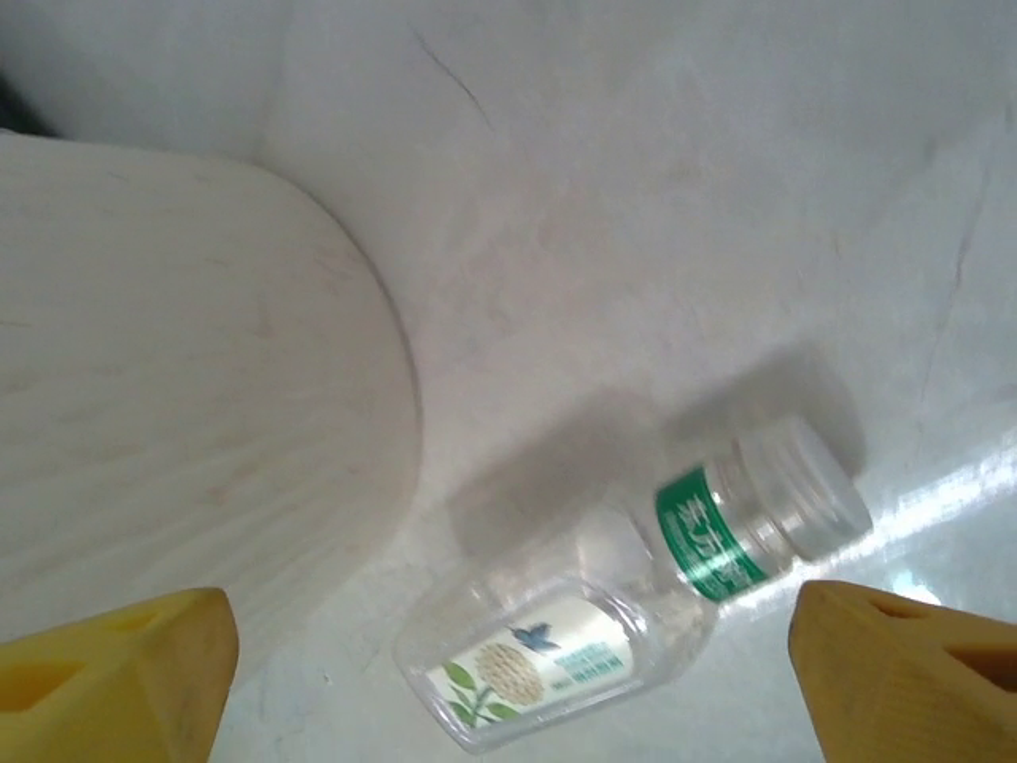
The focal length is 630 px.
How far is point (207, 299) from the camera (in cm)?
18.7
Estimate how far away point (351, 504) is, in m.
0.237
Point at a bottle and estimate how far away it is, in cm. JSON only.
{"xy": [588, 615], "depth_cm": 18.8}
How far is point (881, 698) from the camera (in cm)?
7.2
